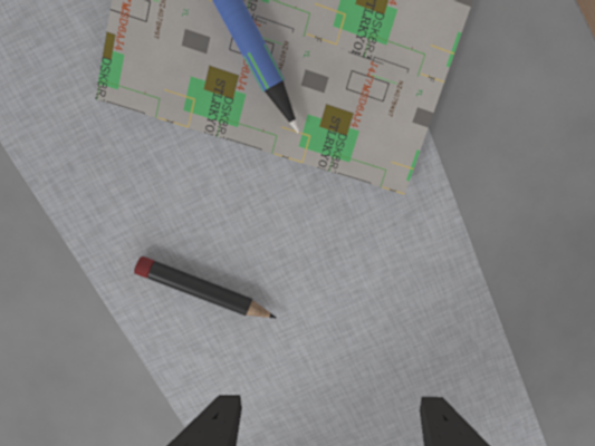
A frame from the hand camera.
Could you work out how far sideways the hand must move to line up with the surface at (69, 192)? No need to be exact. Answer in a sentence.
The side-to-side move that centers the gripper on the surface at (69, 192) is 6in to the left.
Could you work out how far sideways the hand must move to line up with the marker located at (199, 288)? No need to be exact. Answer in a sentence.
The side-to-side move that centers the gripper on the marker located at (199, 288) is 3in to the left.
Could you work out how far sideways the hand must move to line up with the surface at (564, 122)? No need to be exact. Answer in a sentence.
The side-to-side move that centers the gripper on the surface at (564, 122) is 6in to the right.
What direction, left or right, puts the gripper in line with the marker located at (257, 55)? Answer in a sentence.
To grasp the marker located at (257, 55), the jaws have to slide left.
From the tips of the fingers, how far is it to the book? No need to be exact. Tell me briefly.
Distance from the fingertips to the book: 9in.
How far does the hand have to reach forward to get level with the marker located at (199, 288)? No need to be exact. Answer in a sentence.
In the gripper's forward direction, the gap from the tips to the marker located at (199, 288) measures 7in.
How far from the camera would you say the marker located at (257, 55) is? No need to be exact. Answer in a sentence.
The camera sees the marker located at (257, 55) at a depth of 11in.
